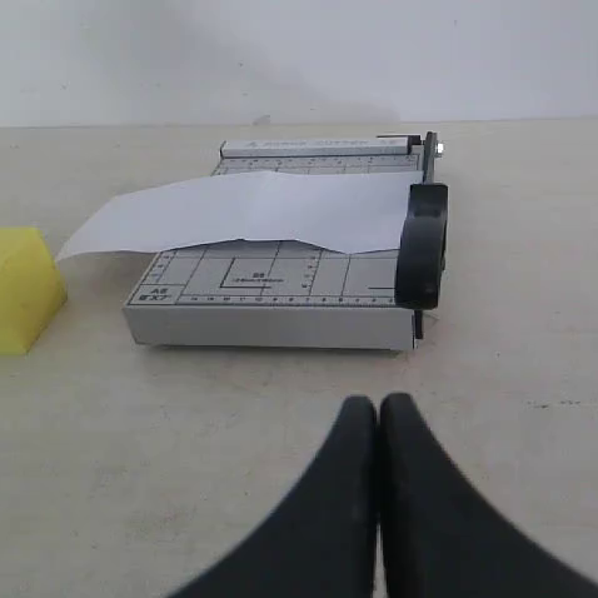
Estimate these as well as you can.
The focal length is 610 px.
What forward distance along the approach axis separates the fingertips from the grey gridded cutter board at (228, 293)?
24.9 cm
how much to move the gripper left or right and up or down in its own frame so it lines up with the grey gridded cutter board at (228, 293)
8.9 cm to the left, 7.1 cm down
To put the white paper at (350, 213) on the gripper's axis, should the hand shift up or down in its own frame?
down
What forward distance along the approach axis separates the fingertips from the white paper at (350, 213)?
32.7 cm
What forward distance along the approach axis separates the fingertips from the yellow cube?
27.1 cm
